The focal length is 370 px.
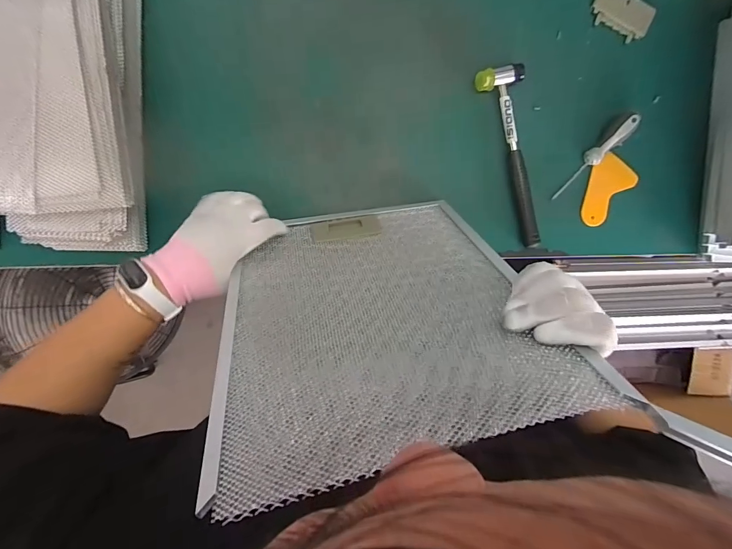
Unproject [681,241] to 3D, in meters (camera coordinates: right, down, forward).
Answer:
(0.467, -0.049, 0.560)

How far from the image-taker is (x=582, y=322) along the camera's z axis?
270 millimetres

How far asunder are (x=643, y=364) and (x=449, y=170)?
97.8 centimetres

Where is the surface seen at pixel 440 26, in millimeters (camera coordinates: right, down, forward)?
(96, -325, 487)

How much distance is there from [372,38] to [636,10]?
0.36 metres

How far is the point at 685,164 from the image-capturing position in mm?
553

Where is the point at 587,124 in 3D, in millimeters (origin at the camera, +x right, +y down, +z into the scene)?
(313, -213, 533)

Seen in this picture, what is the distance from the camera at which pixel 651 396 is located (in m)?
1.05

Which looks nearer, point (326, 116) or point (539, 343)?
point (539, 343)

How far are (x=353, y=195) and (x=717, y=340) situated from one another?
30.55 inches

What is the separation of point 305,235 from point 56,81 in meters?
0.29

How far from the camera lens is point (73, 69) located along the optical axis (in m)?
0.37

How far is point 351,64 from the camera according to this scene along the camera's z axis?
1.665 feet

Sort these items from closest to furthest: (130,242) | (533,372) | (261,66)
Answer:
(533,372) → (130,242) → (261,66)

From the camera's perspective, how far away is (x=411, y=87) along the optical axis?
50.8cm

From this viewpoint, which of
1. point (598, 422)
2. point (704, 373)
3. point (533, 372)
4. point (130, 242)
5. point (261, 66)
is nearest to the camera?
point (533, 372)

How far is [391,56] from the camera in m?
0.50

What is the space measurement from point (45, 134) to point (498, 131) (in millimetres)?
533

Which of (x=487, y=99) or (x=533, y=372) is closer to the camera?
(x=533, y=372)

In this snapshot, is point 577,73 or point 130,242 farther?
point 577,73

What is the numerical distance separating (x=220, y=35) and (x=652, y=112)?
23.93 inches

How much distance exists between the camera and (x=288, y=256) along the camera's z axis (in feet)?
1.40

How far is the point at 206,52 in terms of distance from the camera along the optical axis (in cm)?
46.0
